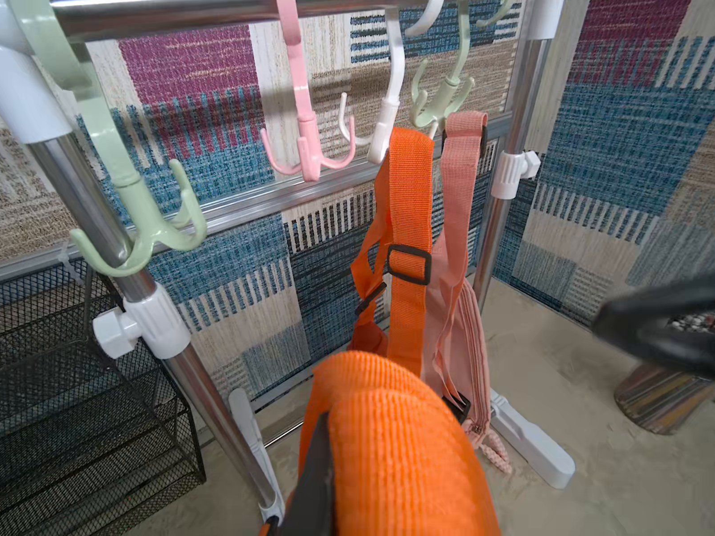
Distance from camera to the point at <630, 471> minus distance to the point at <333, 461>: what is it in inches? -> Approx. 16.2 inches
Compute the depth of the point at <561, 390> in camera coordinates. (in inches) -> Approx. 23.1 inches
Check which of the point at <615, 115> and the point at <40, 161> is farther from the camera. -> The point at <615, 115>
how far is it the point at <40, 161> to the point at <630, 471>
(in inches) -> Approx. 29.2 inches
